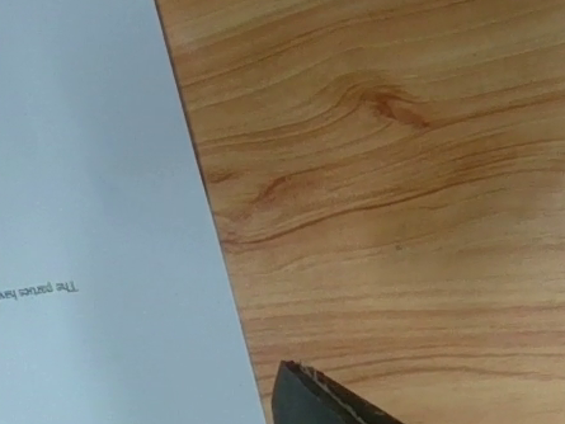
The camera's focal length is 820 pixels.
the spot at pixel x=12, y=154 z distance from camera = 19 cm
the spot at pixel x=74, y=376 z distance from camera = 20 cm
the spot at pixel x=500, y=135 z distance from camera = 17 cm
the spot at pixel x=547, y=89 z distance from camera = 17 cm
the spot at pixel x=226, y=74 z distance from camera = 17 cm
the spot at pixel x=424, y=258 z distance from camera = 18 cm
